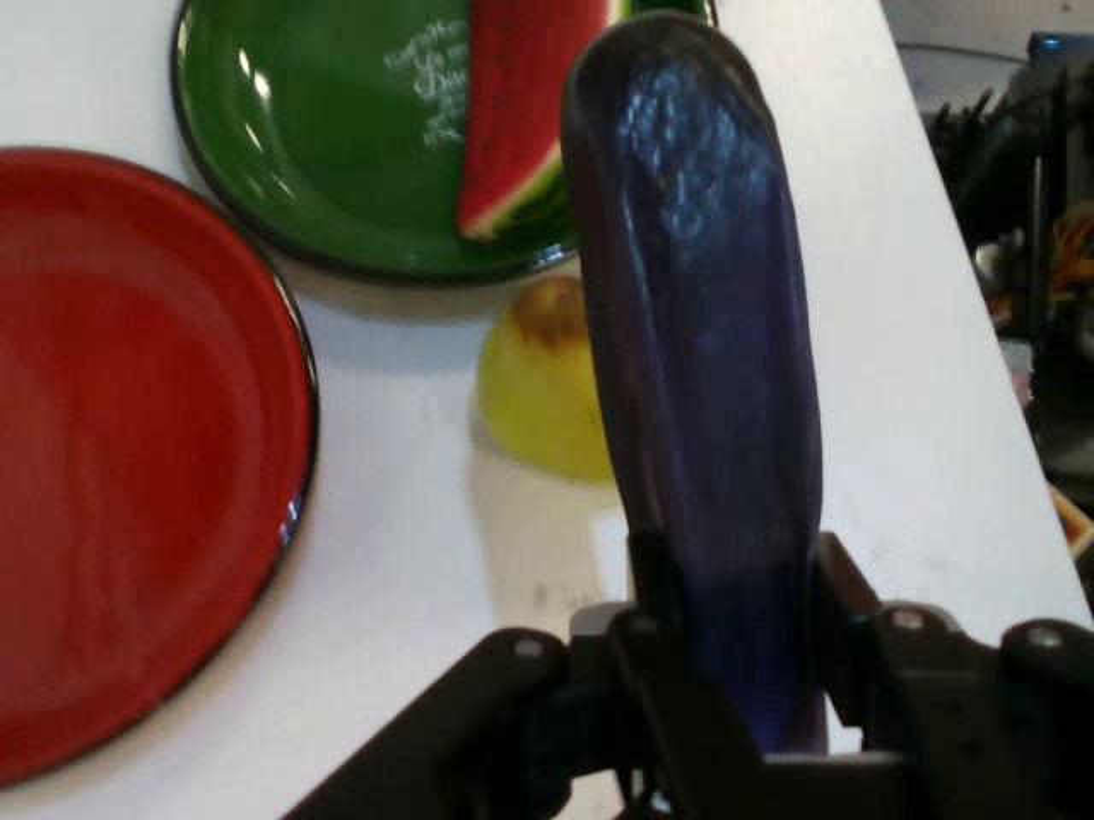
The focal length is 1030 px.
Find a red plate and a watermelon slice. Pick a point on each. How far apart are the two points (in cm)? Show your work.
Red plate: at (137, 445), depth ≈ 39.3 cm
Watermelon slice: at (511, 120), depth ≈ 41.4 cm
Gap in the image plane ≈ 19.1 cm
Depth gap = 41.4 − 39.3 = 2.1 cm
Straight-line distance = √(gap in the image plane² + depth gap²) = √(19.1² + 2.1²) = 19.2 cm
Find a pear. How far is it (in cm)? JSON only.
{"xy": [539, 385], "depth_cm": 33.2}
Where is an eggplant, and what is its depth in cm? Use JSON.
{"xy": [699, 344], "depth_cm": 15.9}
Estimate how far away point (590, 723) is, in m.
0.134
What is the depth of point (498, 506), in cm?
38.9
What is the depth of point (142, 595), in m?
0.372
